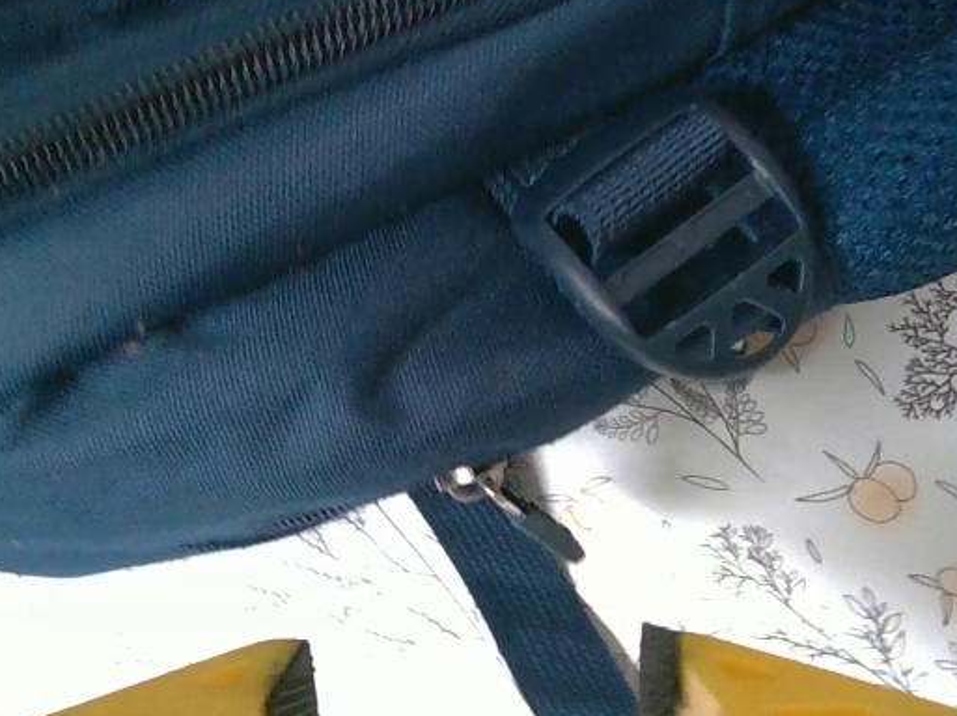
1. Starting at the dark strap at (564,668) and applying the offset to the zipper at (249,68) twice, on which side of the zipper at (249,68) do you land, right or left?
left
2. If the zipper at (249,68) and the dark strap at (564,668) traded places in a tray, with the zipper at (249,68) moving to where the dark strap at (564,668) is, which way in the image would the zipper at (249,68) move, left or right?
right
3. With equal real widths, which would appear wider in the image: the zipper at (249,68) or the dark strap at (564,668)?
the zipper
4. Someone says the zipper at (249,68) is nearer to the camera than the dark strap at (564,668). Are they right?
yes
